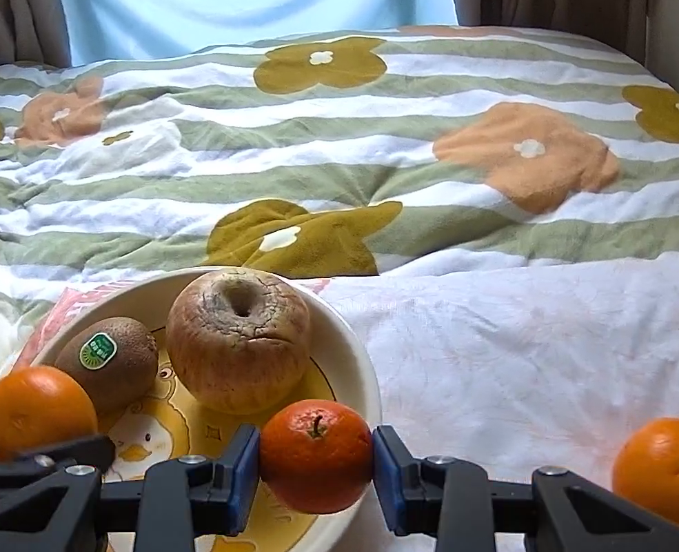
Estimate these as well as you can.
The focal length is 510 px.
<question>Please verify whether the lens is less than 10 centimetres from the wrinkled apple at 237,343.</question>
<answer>no</answer>
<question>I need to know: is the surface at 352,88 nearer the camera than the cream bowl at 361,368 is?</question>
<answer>no</answer>
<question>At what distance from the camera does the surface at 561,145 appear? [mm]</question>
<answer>738 millimetres</answer>
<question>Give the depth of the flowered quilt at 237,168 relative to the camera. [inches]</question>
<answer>30.7 inches</answer>
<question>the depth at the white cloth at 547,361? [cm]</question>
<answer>27.0 centimetres</answer>
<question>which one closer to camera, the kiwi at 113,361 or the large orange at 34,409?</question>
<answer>the large orange</answer>
